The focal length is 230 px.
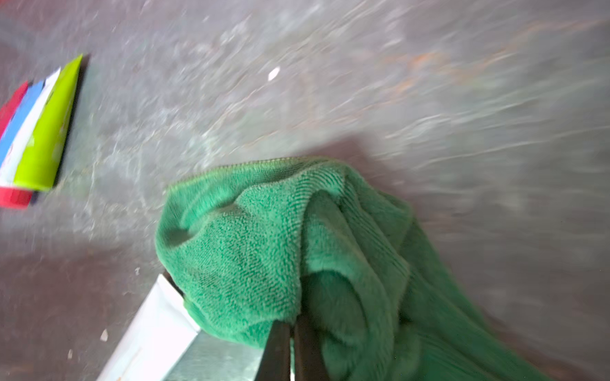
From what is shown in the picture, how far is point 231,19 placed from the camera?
7.50 inches

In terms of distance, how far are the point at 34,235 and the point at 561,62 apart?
45.7 cm

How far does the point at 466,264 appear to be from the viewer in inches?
4.45

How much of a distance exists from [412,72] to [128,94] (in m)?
0.26

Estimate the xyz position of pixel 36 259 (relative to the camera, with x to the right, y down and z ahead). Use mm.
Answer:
(-293, 71, 236)

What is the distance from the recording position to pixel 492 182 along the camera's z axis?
115mm

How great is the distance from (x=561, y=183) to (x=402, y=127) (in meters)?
0.07

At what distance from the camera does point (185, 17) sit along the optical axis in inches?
8.33

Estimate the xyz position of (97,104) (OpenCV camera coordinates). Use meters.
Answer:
(-0.230, -0.088, 0.242)

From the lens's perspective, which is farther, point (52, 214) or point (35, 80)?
point (35, 80)

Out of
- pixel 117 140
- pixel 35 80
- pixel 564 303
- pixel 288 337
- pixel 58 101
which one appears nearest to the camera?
pixel 288 337

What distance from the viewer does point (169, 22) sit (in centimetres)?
22.0

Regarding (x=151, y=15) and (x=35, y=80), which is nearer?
(x=151, y=15)

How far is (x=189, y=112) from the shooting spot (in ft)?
0.62

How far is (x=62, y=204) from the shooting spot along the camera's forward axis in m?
0.23

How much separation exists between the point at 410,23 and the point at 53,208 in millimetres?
371

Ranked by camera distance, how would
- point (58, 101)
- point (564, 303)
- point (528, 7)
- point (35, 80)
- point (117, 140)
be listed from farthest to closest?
point (35, 80) > point (58, 101) > point (117, 140) > point (528, 7) > point (564, 303)

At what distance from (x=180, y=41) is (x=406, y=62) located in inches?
7.86

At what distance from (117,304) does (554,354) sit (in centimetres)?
27.2

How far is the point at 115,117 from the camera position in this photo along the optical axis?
0.741 ft

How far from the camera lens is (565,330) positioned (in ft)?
0.33

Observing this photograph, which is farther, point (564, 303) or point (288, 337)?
point (564, 303)

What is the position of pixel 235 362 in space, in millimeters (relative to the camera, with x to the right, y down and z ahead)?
(-44, 100, 143)
